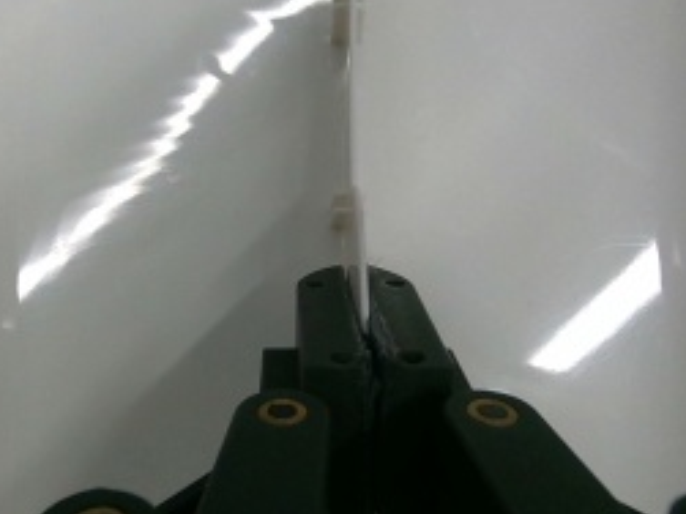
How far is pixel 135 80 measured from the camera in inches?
5.15

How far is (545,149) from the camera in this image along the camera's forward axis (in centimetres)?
14.0

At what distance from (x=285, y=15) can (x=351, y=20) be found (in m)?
0.016

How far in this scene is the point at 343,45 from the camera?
0.132 metres

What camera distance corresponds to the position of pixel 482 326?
13.6 centimetres

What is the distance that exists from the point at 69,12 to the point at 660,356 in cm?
15.5

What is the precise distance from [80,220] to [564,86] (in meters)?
0.114

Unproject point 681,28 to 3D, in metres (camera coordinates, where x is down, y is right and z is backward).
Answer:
(-0.053, 0.078, -0.145)

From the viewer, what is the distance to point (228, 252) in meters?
0.131

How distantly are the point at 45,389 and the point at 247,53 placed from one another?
0.087 m

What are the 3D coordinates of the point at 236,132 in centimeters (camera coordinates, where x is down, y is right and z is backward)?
(-2.8, -2.4, -13.2)

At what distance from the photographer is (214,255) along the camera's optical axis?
130 millimetres

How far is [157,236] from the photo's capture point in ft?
0.425

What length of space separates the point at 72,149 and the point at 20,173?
1.3 centimetres

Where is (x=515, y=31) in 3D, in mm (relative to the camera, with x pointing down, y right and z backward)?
(-52, 39, -141)

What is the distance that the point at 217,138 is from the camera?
5.19 inches

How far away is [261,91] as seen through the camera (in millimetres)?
133

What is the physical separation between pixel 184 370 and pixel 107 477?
0.087 feet
